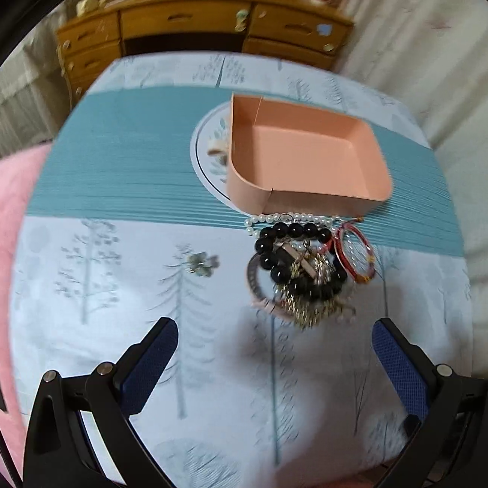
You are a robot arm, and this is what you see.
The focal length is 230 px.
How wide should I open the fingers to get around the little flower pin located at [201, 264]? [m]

0.028 meters

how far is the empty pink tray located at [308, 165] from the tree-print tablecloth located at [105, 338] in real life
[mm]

286 millimeters

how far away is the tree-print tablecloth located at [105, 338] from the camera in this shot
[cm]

16.2 centimeters

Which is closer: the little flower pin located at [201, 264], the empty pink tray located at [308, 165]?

the little flower pin

